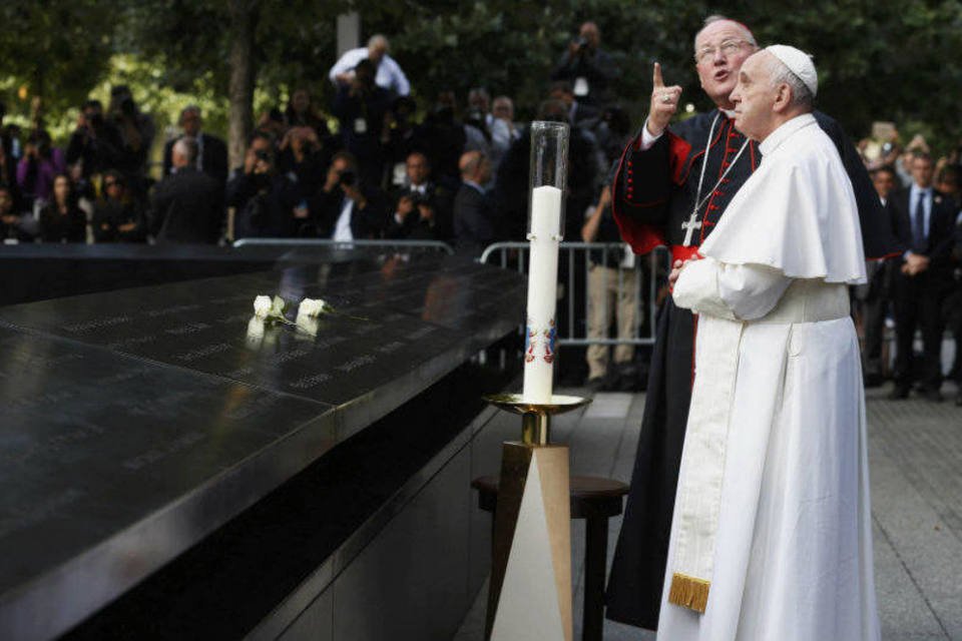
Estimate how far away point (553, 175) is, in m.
4.430
